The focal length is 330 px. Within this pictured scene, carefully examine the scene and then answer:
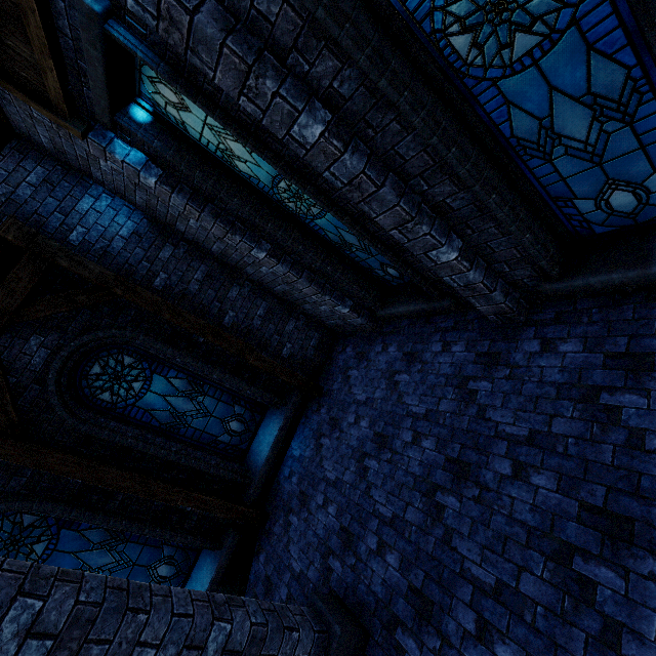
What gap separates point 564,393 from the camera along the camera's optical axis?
3521mm

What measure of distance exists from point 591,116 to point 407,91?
137 cm

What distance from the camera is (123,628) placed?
9.12 feet

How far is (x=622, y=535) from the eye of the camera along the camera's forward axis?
2.66 metres

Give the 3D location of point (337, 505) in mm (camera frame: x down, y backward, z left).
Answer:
(2921, -5387, -160)

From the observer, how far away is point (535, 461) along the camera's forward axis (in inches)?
134

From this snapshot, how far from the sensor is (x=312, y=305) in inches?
287

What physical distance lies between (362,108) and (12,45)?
3901 millimetres

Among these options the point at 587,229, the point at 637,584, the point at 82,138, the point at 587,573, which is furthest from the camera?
the point at 82,138

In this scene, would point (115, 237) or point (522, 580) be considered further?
point (115, 237)

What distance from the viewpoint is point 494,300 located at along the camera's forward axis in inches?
163

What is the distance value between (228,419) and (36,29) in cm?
645

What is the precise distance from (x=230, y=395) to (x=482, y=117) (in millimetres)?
6638

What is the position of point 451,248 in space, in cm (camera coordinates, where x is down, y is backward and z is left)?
(-88, -365, -138)

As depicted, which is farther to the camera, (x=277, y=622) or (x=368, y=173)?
(x=277, y=622)

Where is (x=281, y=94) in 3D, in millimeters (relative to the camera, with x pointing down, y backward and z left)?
(-1938, -2727, 388)

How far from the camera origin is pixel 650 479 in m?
2.69

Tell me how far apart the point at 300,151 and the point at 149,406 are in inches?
226

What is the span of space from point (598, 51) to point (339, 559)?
604cm

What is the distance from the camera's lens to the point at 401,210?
11.0 feet

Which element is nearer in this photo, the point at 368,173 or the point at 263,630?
the point at 368,173

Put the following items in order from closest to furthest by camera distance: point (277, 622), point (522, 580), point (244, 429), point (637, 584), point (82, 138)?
point (637, 584)
point (522, 580)
point (277, 622)
point (82, 138)
point (244, 429)

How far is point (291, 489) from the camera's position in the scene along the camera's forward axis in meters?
6.66
